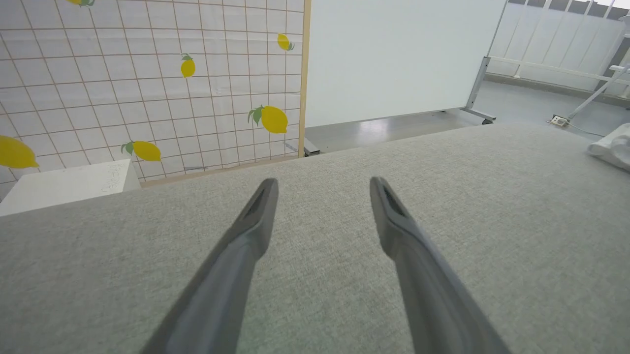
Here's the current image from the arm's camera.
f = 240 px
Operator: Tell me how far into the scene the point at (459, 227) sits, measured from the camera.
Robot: 158 mm
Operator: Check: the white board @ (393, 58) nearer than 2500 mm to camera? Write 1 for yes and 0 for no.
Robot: 1
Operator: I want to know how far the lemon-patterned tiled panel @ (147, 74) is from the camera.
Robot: 525 mm
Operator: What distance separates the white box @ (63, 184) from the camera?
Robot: 498 mm
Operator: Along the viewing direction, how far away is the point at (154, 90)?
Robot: 546 mm
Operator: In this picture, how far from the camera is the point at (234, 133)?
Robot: 687 mm
